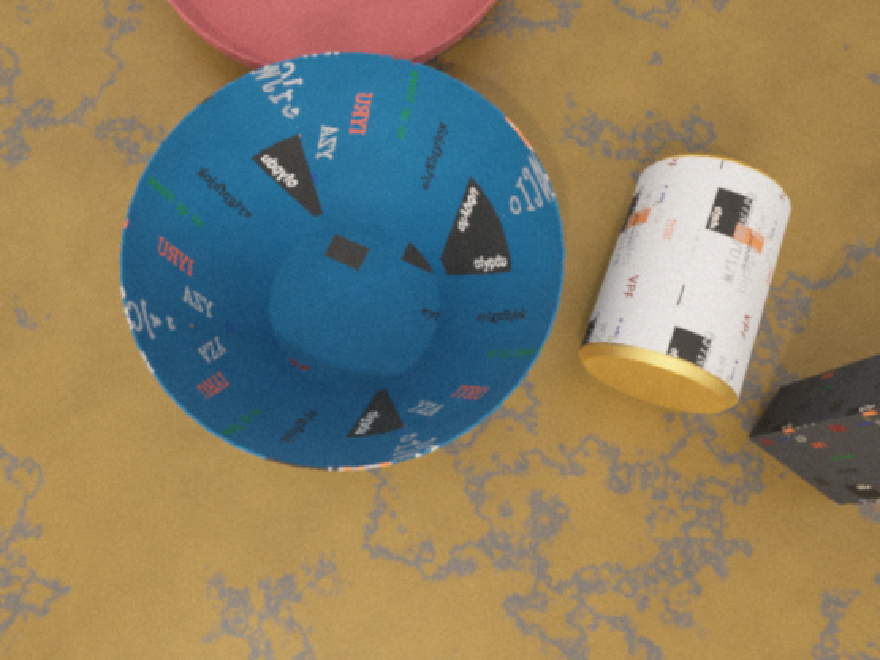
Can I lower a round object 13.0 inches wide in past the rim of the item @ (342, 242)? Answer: no
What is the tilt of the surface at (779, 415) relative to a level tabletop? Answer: about 90 degrees
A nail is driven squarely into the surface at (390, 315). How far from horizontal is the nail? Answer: about 90 degrees
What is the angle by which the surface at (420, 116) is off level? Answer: about 66 degrees
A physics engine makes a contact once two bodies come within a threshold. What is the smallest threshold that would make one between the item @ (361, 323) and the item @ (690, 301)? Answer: about 1.6 inches
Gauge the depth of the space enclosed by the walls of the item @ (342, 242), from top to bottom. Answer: about 3.6 inches
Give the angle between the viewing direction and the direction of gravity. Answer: about 14 degrees
